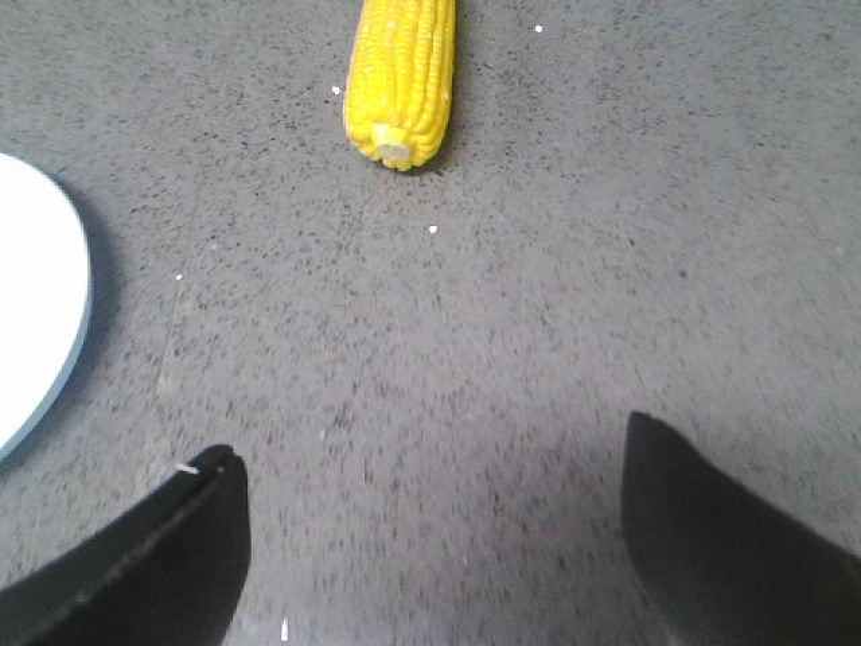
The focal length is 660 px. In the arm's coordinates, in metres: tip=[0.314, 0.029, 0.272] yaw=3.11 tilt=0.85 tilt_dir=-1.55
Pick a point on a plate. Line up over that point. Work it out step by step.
Plate: pixel (46, 296)
Spot straight below the gripper: (470, 582)
Gap right in the image ~ -0.191 m
Gap up in the image ~ 0.126 m
Image right, in the arm's axes = (cos(yaw), sin(yaw)) = (cos(3.11), sin(3.11)) = (-1.000, 0.032)
Image up, in the arm's axes = (-sin(yaw), cos(yaw)) = (-0.032, -1.000)
Move = gap right * image right + gap up * image up = -0.191 * (-1.000, 0.032) + 0.126 * (-0.032, -1.000) = (0.187, -0.132) m
Goal = tip + move = (0.314, 0.029) + (0.187, -0.132) = (0.501, -0.103) m
Length of the move = sqrt(0.187**2 + (-0.132)**2) = 0.229 m
Lined up before moving (within 0.02 m)? 0.229 >= 0.02, so no
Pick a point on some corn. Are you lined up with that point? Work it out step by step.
Corn: pixel (401, 61)
Spot straight below the gripper: (470, 582)
Gap right in the image ~ -0.020 m
Gap up in the image ~ 0.224 m
Image right, in the arm's axes = (cos(yaw), sin(yaw)) = (cos(3.11), sin(3.11)) = (-1.000, 0.032)
Image up, in the arm's axes = (-sin(yaw), cos(yaw)) = (-0.032, -1.000)
Move = gap right * image right + gap up * image up = -0.020 * (-1.000, 0.032) + 0.224 * (-0.032, -1.000) = (0.013, -0.225) m
Goal = tip + move = (0.314, 0.029) + (0.013, -0.225) = (0.327, -0.196) m
Length of the move = sqrt(0.013**2 + (-0.225)**2) = 0.225 m
Lined up (within 0.02 m)? 0.225 >= 0.02, so no
